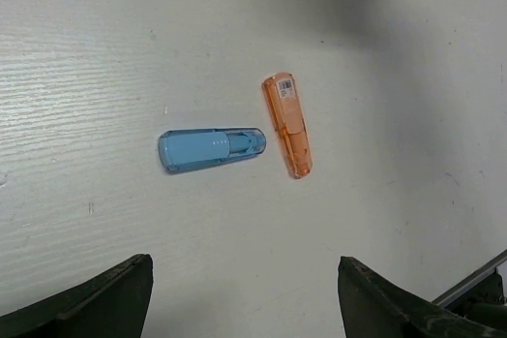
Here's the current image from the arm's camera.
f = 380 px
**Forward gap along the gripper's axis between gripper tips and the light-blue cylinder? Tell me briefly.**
About 12.7 cm, forward only.

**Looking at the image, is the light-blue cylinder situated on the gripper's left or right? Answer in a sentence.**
I'd say left.

